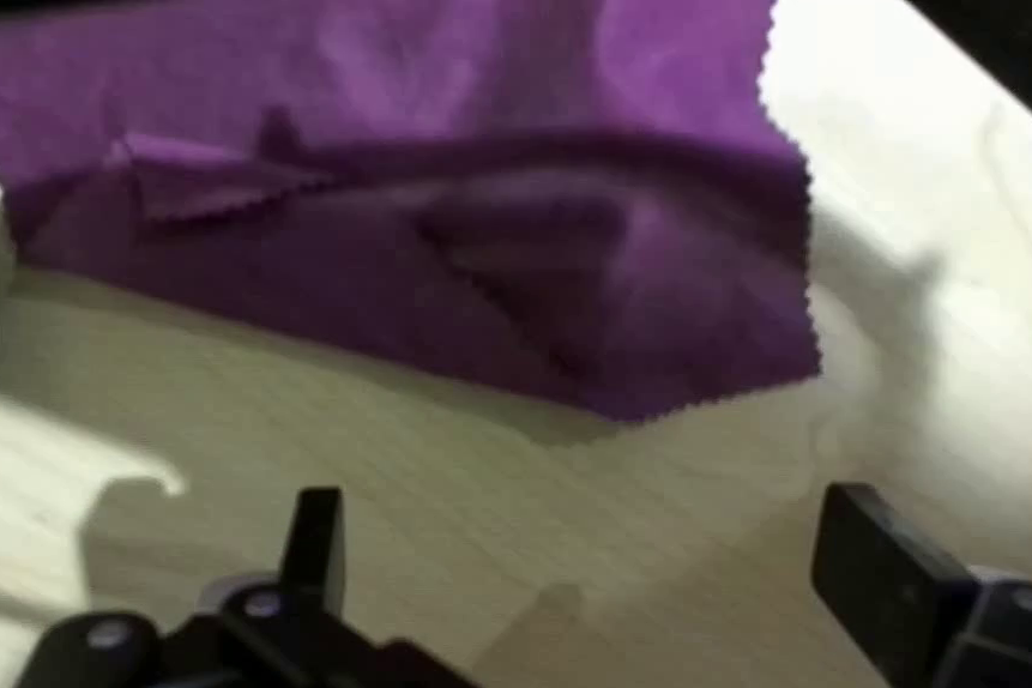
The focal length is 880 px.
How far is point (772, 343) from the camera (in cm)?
19.7
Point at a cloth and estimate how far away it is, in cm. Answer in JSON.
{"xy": [470, 187], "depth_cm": 18.7}
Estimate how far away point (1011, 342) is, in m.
0.20
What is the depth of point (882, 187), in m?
0.18
